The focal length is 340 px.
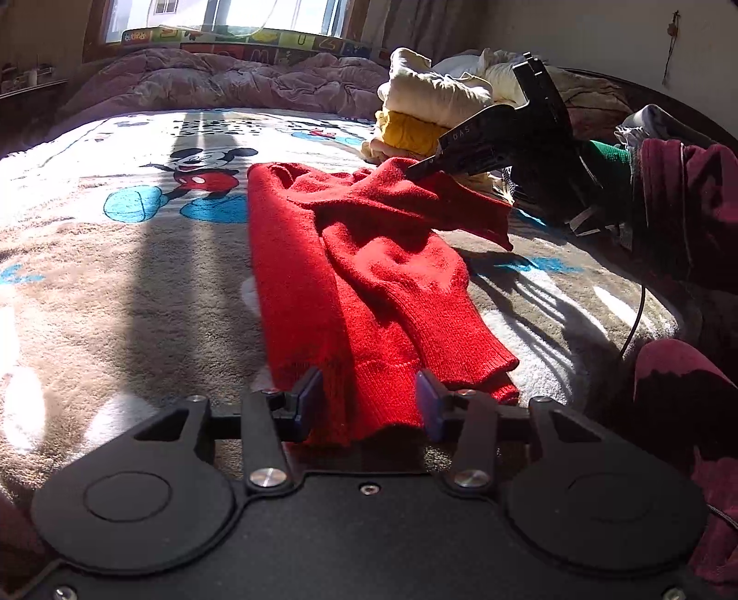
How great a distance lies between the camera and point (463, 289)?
26.1 centimetres

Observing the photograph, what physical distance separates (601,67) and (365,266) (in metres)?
1.62

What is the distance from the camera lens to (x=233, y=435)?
0.286ft

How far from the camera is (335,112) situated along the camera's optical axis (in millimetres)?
1381

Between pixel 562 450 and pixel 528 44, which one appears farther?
pixel 528 44

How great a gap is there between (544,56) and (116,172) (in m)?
1.86

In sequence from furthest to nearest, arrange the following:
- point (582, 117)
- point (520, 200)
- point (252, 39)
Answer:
point (252, 39), point (582, 117), point (520, 200)

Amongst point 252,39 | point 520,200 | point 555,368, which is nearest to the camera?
point 555,368

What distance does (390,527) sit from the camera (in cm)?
4.9

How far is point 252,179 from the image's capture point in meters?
0.36

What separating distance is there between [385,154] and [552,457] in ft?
2.09

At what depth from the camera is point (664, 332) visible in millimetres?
350

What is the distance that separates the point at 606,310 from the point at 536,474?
37.2 cm

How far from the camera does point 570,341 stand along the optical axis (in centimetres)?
27.4

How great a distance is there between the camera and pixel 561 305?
32.2cm

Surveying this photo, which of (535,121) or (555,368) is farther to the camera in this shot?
(555,368)

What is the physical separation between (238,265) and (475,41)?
2.22 metres

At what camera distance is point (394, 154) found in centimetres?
61.1

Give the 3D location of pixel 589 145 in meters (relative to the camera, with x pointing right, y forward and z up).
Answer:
(0.176, 0.216, 0.122)

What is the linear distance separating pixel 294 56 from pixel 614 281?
178.7 cm

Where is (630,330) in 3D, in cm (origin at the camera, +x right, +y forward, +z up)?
(30.2, 31.6, -3.8)

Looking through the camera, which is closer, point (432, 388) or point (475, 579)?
point (475, 579)

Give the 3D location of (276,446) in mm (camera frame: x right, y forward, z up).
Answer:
(-21, 71, -34)
